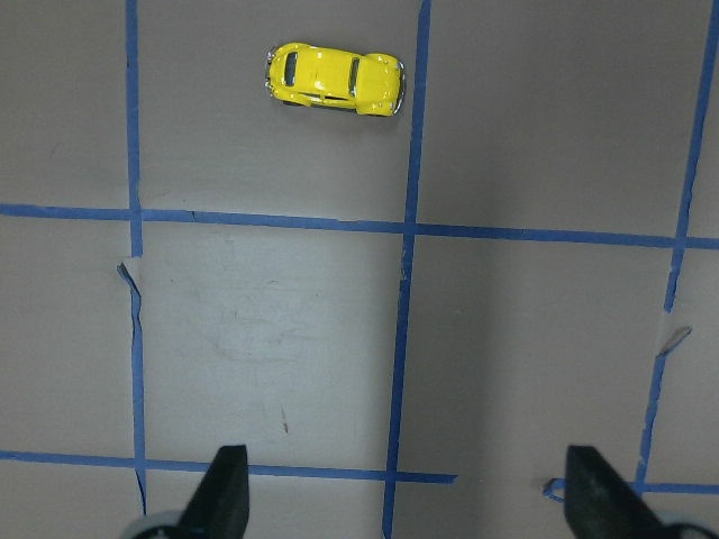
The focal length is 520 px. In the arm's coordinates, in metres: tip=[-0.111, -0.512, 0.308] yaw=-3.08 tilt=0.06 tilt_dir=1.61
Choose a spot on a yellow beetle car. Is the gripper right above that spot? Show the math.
Yellow beetle car: at (308, 75)
Where the gripper would land: (377, 278)
Offset right in the image ≈ -0.055 m
Offset up in the image ≈ 0.168 m
Image right, in the arm's axes = (cos(yaw), sin(yaw)) = (cos(-3.08), sin(-3.08)) = (-0.998, -0.062)
Image up, in the arm's axes = (-sin(yaw), cos(yaw)) = (0.062, -0.998)
Move = offset right × image right + offset up × image up = -0.055 × (-0.998, -0.062) + 0.168 × (0.062, -0.998) = (0.065, -0.164) m
Goal = tip + move = (-0.111, -0.512) + (0.065, -0.164) = (-0.046, -0.676) m
Length of the move = √(0.065² + (-0.164)²) = 0.176 m
Lined up (within 0.02 m)? 0.176 ≥ 0.02, so no
